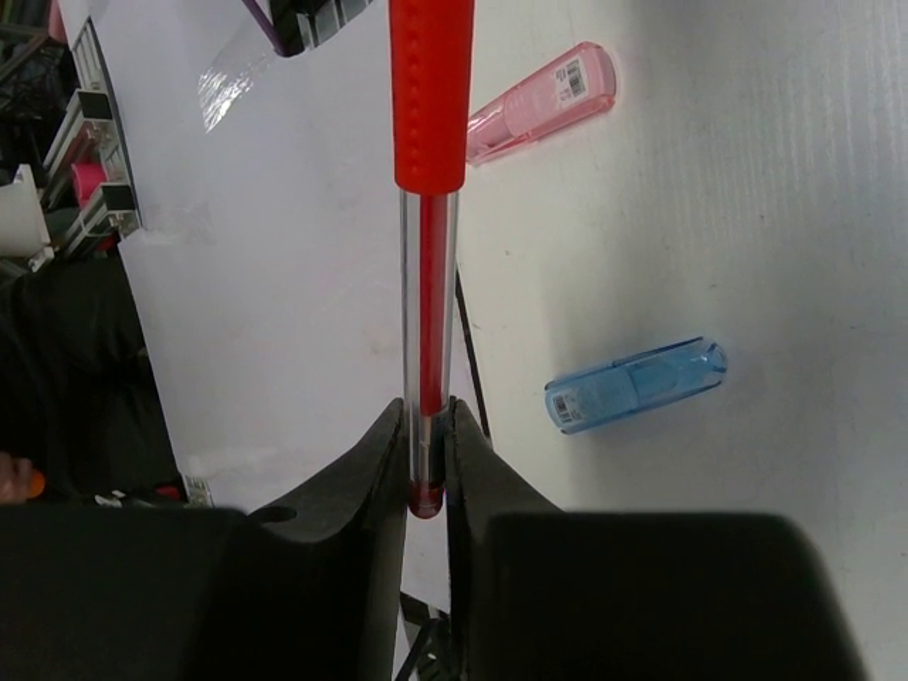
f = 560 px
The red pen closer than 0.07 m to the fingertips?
no
